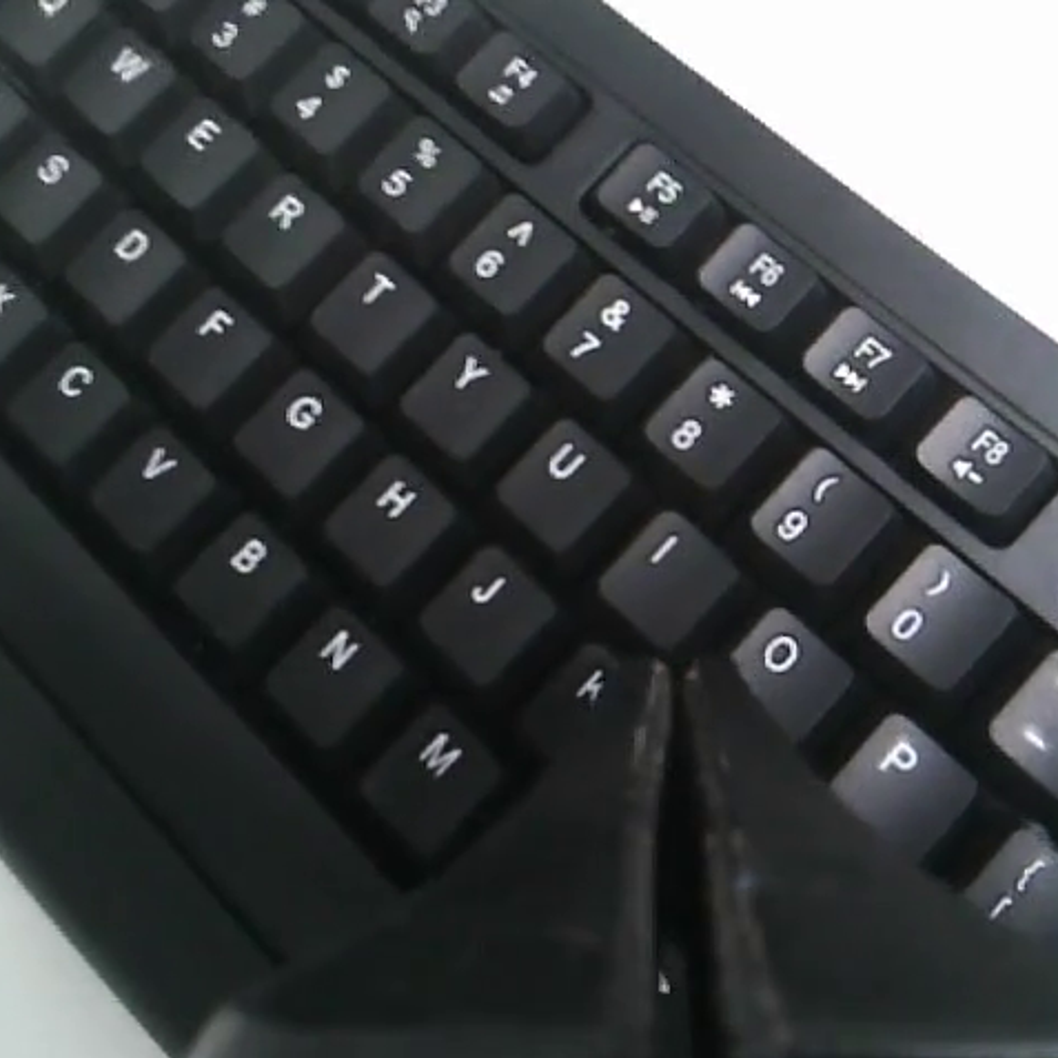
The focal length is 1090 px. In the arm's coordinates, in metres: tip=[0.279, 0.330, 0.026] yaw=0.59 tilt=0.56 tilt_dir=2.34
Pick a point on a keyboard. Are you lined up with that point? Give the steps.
Keyboard: pixel (400, 389)
Where the gripper would land: (681, 784)
Error right in the picture ≈ -0.040 m
Error up in the picture ≈ 0.052 m
Picture right, in the arm's axes = (cos(yaw), sin(yaw)) = (cos(0.59), sin(0.59)) = (0.831, 0.556)
Picture up, in the arm's axes = (-sin(yaw), cos(yaw)) = (-0.556, 0.831)
Move = error right * picture right + error up * picture up = -0.040 * (0.831, 0.556) + 0.052 * (-0.556, 0.831) = (-0.062, 0.021) m
New position = tip + move = (0.279, 0.330) + (-0.062, 0.021) = (0.217, 0.351) m
Length of the move = sqrt((-0.062)^2 + 0.021^2) = 0.065 m
Lined up (within 0.02 m)? 0.065 >= 0.02, so no
